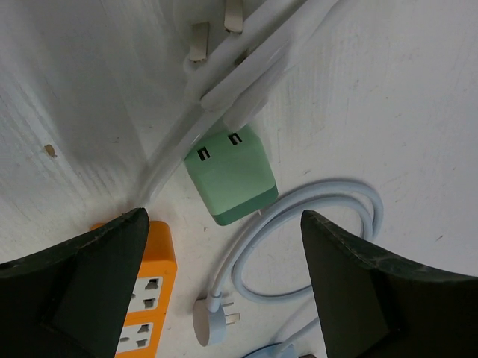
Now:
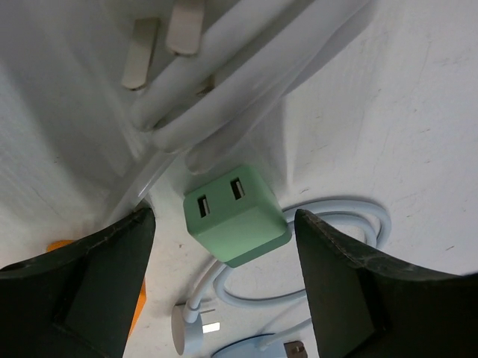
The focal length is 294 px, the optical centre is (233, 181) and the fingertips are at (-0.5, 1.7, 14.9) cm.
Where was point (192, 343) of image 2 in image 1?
[216, 332]
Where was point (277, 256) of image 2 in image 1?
[287, 243]
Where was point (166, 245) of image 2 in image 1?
[192, 228]
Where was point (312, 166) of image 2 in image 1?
[312, 149]
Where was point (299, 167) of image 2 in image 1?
[302, 149]
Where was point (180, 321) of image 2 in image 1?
[204, 311]
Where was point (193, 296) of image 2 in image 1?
[213, 288]
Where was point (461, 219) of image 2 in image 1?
[443, 205]
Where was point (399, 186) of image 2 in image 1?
[384, 169]
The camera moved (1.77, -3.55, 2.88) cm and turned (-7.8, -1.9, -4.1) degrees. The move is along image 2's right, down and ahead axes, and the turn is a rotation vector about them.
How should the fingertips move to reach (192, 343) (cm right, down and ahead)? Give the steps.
Same point in image 1: (216, 332)
Lens distortion: small
Without the rotation = (216, 332) rotated by (7.8, 1.9, 4.1) degrees = (218, 283)
Disparity in y = 283 - 343 = -60 px
Pixels from centre = 283 - 181 = 102 px
Depth = (focal length * move down - pixels from centre * move ahead) / disparity = (294 * (-3.55) - 102 * 2.88) / (-60) = (-1043.7 - 293.76) / (-60) = -1337.46 / (-60) = 22.3 cm
Right of the camera = (x - centre x) * depth / focal length = (192 - 233) * 22.3 / 294 = -3.1 cm
Down from the camera = (y - centre y) * depth / focal length = (343 - 181) * 22.3 / 294 = 12.3 cm
Offset = (right, down, depth) - fingertips = (-3.1, 12.3, 22.3) - (-0.5, 1.7, 14.9) = (-2.6, 10.6, 7.4) cm
Between the fingers? no
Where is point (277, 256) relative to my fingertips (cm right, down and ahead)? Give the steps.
Same point in image 1: (287, 243)
Lens distortion: small
Without the rotation = (287, 243) rotated by (7.8, 1.9, 4.1) degrees = (293, 206)
Disparity in y = 206 - 256 = -50 px
Pixels from centre = 206 - 181 = 25 px
Depth = (focal length * move down - pixels from centre * move ahead) / disparity = (294 * (-3.55) - 25 * 2.88) / (-50) = (-1043.7 - 72) / (-50) = -1115.7 / (-50) = 22.3 cm
Right of the camera = (x - centre x) * depth / focal length = (277 - 233) * 22.3 / 294 = 3.3 cm
Down from the camera = (y - centre y) * depth / focal length = (256 - 181) * 22.3 / 294 = 5.7 cm
Offset = (right, down, depth) - fingertips = (3.3, 5.7, 22.3) - (-0.5, 1.7, 14.9) = (3.8, 4.0, 7.4) cm
Between the fingers? no
